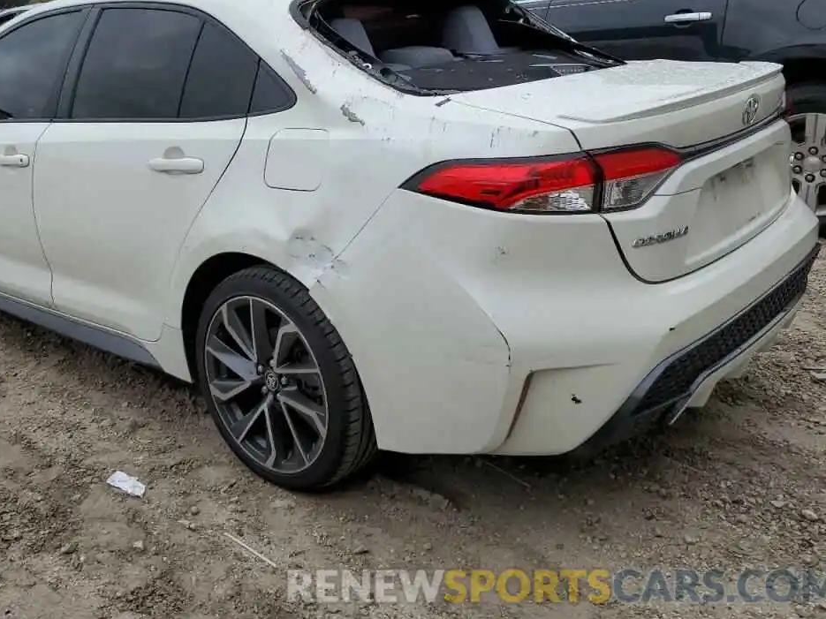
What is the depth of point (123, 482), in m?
2.827
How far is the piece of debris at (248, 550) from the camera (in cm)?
246.3
